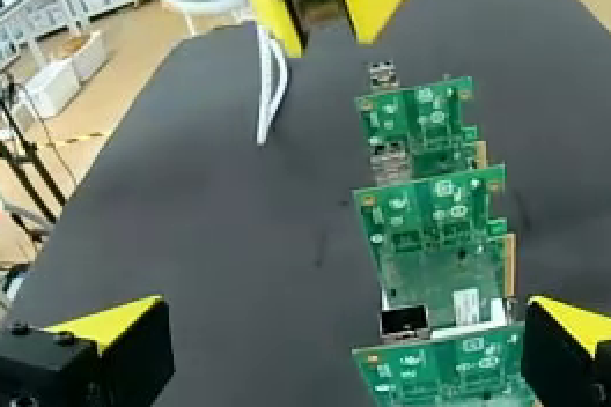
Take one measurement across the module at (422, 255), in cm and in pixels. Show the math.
Real size ≈ 6.5 cm
Endpoints: (376, 264), (508, 240)
Apparent size = √((508 - 376)² + (264 - 240)²) = 134 px
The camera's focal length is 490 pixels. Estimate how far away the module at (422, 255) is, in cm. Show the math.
Distance = focal length × real size / apparent size = 490 × 6.5 / 134 = 23.8 cm
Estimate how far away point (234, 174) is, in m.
0.489
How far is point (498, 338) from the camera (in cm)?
14.2
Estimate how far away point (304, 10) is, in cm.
12.4
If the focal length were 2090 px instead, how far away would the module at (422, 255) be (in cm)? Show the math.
Distance = focal length × real size / apparent size = 2090 × 6.5 / 134 = 101.4 cm
